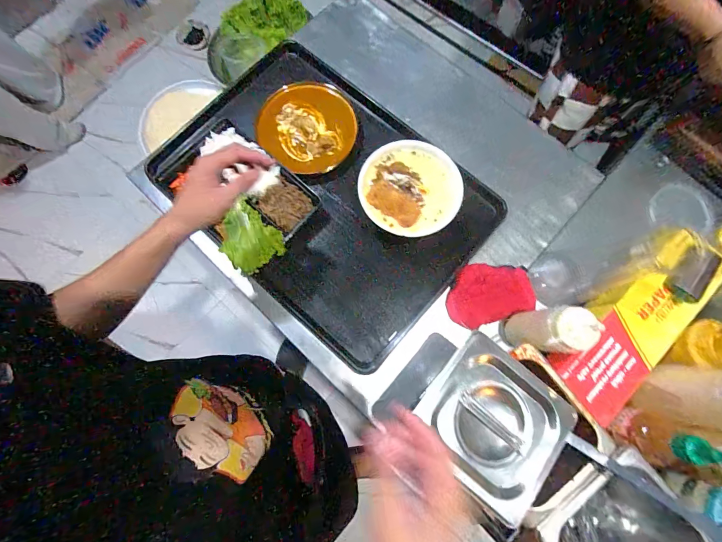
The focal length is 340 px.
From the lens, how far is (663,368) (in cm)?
49.3

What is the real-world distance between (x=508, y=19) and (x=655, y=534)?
1.842 metres

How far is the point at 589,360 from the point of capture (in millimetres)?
494

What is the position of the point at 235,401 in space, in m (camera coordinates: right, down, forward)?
(-0.140, 0.145, 0.375)

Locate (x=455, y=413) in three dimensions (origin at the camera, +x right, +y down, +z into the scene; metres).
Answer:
(0.123, 0.185, 0.434)

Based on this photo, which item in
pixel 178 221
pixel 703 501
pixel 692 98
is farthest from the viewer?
pixel 692 98

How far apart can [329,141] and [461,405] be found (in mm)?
531

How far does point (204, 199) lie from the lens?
41.9cm

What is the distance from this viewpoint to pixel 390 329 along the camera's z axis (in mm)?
591

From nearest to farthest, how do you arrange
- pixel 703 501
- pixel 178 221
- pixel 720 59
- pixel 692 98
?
pixel 178 221, pixel 703 501, pixel 720 59, pixel 692 98

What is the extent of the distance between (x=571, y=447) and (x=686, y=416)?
16.3 cm

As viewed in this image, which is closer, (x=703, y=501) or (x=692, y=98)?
(x=703, y=501)

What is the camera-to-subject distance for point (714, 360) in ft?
1.562

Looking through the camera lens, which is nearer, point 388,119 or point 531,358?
point 531,358

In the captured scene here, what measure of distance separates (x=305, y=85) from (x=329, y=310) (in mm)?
464

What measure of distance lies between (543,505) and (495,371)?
0.168 meters

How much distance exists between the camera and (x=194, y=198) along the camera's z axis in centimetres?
41.7

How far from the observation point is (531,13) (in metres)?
1.456

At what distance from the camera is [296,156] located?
663mm

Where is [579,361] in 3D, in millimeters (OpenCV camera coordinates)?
(322, 133, 494)

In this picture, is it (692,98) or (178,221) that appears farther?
(692,98)

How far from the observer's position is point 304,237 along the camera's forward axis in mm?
621

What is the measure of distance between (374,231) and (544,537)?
47.9cm
